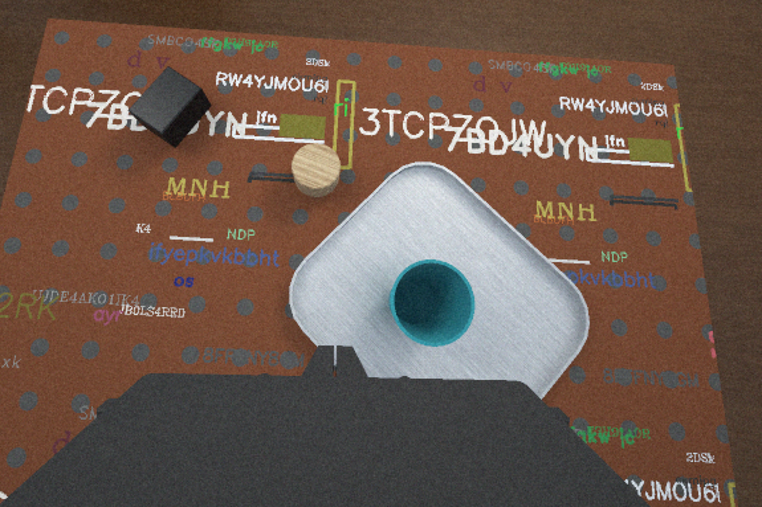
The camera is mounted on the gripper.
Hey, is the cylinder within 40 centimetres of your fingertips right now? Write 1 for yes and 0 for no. 1
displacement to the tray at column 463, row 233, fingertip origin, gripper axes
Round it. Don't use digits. right by thirteen centimetres, up by two centimetres and forward by twenty-seven centimetres
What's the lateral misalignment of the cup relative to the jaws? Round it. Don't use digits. right by ten centimetres
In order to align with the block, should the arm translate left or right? left
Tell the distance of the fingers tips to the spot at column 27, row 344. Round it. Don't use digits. thirty-nine centimetres
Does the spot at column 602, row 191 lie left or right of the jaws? right
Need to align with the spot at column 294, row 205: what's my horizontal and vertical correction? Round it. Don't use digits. left by five centimetres and up by five centimetres
